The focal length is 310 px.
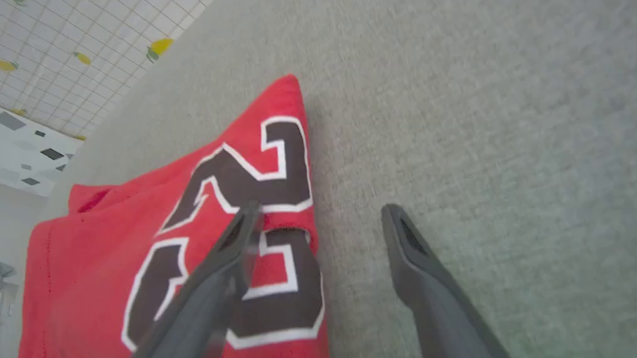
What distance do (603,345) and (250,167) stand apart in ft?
0.411

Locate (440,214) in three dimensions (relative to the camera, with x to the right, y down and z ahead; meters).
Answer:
(0.043, 0.013, 0.110)

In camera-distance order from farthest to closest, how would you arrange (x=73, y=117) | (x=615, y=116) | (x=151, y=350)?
(x=73, y=117), (x=615, y=116), (x=151, y=350)

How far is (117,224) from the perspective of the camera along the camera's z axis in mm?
194

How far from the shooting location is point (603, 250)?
0.275ft

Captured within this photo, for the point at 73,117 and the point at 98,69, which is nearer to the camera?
the point at 98,69

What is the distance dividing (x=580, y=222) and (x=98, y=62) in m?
1.140

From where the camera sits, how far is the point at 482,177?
0.350 ft

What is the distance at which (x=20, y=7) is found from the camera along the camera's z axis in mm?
730

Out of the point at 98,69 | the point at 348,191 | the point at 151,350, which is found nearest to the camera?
the point at 151,350

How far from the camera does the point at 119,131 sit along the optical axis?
1.169 feet

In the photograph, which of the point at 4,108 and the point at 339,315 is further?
the point at 4,108

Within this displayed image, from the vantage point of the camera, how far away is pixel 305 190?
12.5 cm

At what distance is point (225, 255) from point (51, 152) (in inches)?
58.90

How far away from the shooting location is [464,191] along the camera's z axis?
4.27 inches

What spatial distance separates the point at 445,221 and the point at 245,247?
69mm

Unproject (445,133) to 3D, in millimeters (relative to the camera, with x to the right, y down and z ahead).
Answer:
(49, -17, 119)

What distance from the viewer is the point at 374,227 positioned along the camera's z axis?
0.401 feet

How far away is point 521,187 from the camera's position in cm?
9.9

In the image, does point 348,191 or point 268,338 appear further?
point 348,191

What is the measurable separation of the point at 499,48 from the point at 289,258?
113 mm

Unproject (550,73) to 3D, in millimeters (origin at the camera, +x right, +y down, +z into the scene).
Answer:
(80, -36, 107)

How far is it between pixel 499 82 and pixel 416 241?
0.069m
